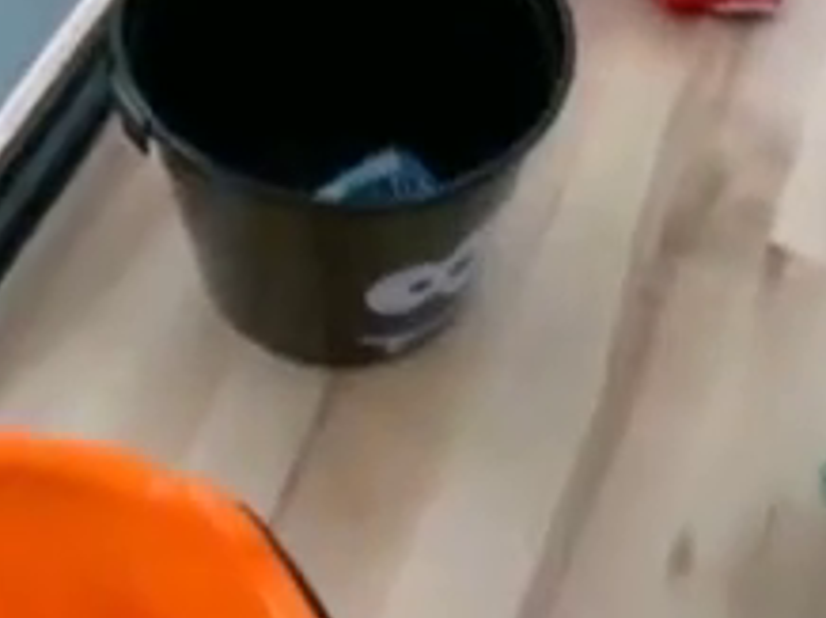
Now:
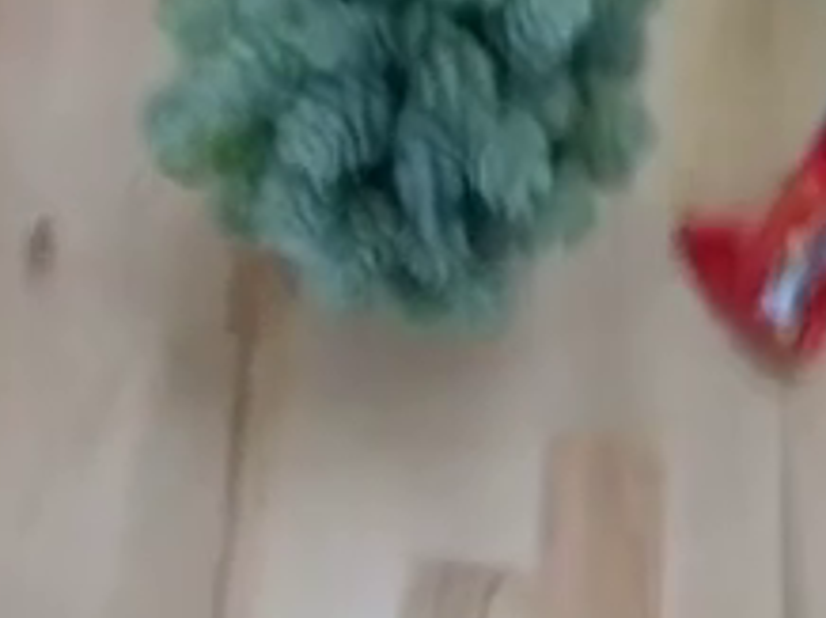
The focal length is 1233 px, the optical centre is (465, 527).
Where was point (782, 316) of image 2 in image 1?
out of view
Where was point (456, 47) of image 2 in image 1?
out of view
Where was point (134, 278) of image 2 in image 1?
[756, 598]
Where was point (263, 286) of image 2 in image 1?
out of view
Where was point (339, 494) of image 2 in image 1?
out of view
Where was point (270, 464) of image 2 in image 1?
out of view
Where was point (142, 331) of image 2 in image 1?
out of view
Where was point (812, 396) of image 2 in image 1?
out of view
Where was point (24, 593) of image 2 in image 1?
out of view
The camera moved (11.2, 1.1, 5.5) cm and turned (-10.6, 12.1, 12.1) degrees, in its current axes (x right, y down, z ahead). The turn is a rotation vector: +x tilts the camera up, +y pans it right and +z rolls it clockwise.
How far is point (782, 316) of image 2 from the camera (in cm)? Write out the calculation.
Same point in image 1: out of view, so can't triangulate
Depth: about 43.9 cm
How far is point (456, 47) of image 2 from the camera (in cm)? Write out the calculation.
Same point in image 1: out of view, so can't triangulate
Depth: about 30.1 cm
